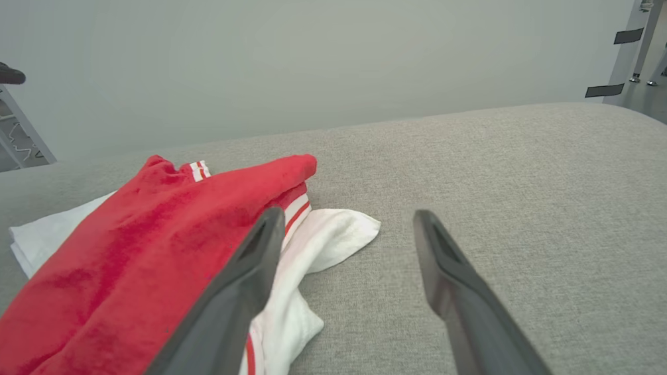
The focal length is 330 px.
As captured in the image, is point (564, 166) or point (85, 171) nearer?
point (564, 166)

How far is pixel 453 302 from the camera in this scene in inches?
2.94

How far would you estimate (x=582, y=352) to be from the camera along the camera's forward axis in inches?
6.19

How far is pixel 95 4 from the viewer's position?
548 millimetres

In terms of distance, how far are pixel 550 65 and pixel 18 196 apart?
2.630ft

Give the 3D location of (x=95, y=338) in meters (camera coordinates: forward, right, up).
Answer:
(0.146, -0.108, -0.069)

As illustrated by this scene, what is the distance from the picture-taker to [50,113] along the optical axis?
2.253ft

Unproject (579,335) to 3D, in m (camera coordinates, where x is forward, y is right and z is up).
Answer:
(0.164, 0.128, -0.077)

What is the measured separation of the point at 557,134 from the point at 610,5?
0.353 m

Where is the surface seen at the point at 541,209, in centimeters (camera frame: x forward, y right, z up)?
(23.9, 15.5, -1.7)

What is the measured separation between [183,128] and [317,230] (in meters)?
0.575

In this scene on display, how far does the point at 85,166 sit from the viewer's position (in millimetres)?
420

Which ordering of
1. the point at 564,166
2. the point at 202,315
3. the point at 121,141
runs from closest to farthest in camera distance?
1. the point at 202,315
2. the point at 564,166
3. the point at 121,141

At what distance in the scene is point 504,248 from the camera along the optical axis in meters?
0.214

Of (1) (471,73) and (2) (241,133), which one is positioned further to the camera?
(2) (241,133)

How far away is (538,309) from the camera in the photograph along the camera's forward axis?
17.8 centimetres

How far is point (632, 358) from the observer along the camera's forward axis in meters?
0.151

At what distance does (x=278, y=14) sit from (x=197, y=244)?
1.567ft

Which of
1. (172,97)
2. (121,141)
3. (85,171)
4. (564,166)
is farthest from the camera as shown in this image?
(121,141)

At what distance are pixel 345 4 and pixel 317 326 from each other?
506 mm

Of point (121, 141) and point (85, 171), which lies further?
point (121, 141)

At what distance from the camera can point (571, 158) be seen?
288 millimetres

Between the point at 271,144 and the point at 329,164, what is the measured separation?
10.5 centimetres
